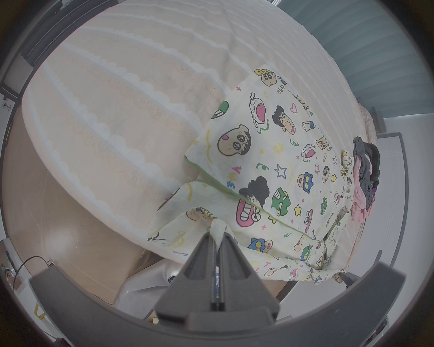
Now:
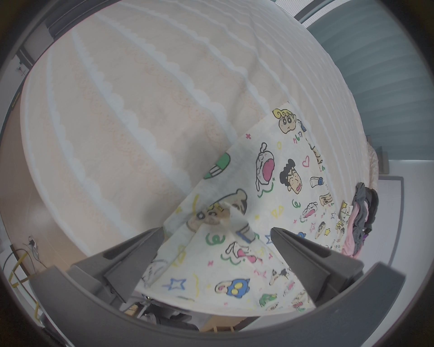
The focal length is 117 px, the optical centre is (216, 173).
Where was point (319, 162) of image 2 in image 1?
[305, 108]
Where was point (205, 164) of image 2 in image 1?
[210, 109]
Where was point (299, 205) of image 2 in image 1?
[297, 144]
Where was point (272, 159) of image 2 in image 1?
[262, 104]
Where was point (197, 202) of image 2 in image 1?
[209, 136]
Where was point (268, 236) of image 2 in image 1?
[276, 170]
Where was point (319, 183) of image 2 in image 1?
[311, 127]
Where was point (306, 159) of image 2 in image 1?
[292, 106]
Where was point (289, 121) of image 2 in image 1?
[270, 77]
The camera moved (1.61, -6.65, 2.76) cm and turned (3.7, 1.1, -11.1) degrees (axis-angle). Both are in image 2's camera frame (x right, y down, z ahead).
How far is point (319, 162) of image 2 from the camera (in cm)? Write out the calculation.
In image 1: (305, 108)
Lens distortion: too large to triangulate
Estimated depth ~ 18.6 cm
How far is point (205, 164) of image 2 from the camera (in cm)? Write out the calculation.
In image 1: (210, 109)
Lens distortion: too large to triangulate
Estimated depth ~ 12.1 cm
